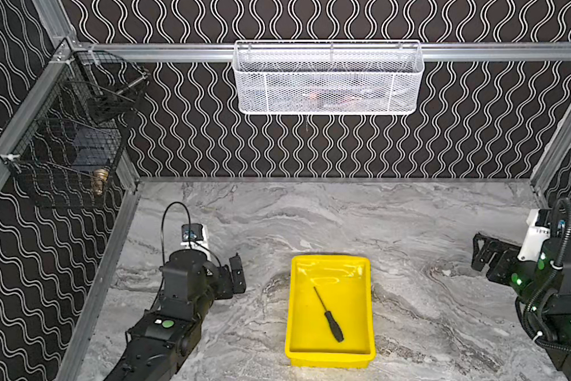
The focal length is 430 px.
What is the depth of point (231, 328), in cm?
94.7
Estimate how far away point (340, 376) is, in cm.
88.1
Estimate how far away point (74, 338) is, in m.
0.984
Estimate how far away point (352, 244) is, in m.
1.094
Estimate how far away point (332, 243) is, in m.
1.095
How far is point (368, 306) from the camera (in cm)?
89.9
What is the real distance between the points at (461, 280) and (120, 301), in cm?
80.4
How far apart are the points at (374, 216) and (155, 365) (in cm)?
73.8
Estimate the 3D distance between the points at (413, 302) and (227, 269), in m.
0.461
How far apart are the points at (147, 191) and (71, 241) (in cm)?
28.6
